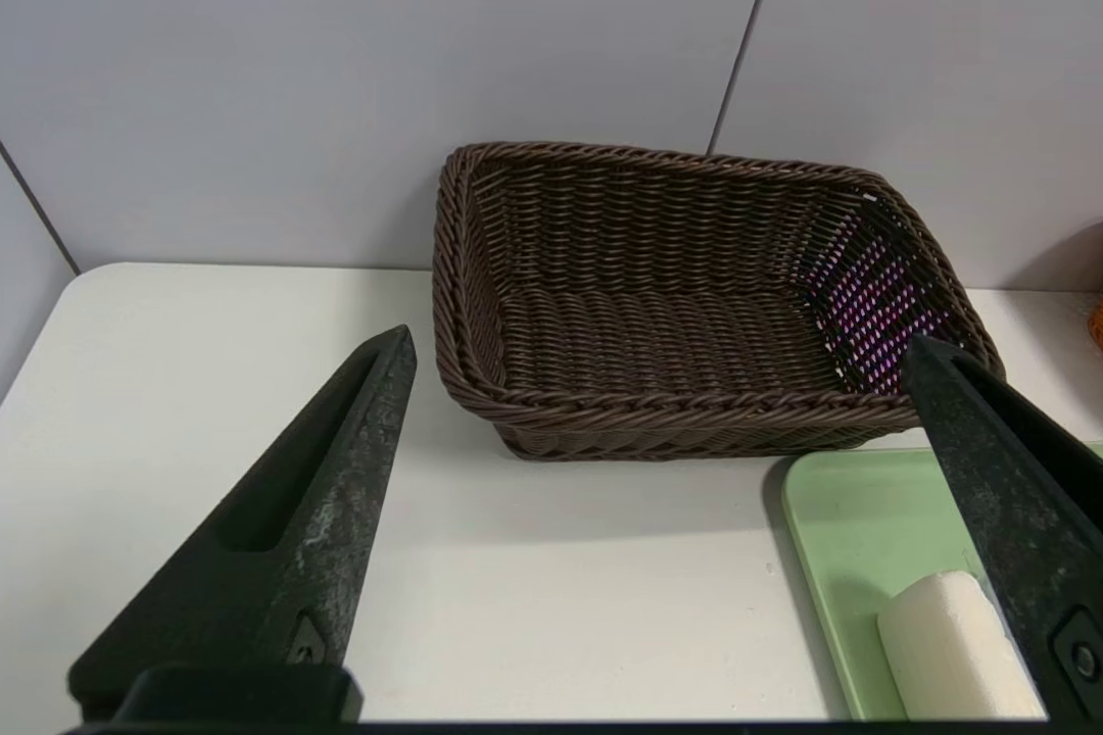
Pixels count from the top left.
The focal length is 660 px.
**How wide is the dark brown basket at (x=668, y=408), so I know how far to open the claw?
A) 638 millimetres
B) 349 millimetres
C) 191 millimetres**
C) 191 millimetres

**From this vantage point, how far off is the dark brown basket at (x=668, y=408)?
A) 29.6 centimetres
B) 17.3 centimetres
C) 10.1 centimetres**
A) 29.6 centimetres

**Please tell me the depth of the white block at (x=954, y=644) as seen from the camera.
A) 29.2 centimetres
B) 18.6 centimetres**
A) 29.2 centimetres

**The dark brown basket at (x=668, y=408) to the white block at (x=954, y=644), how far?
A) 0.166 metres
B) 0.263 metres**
A) 0.166 metres

